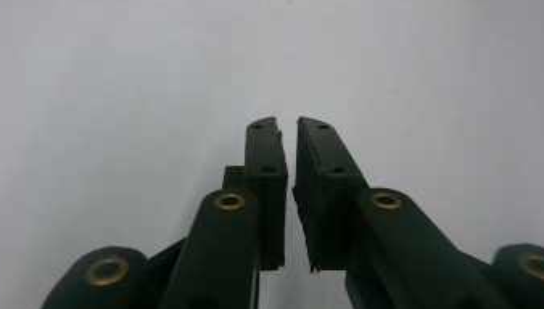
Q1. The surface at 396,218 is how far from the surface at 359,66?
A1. 10cm

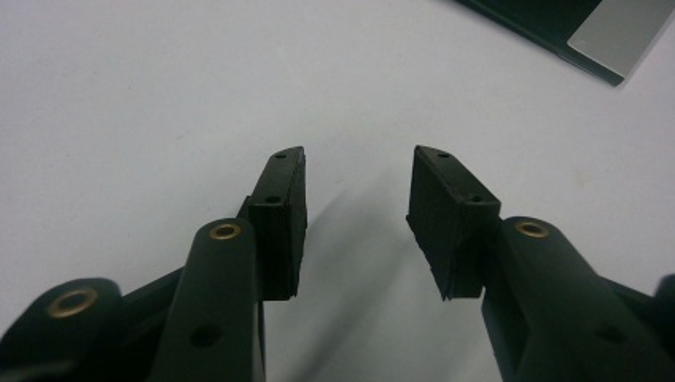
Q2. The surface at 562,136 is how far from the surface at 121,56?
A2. 20cm

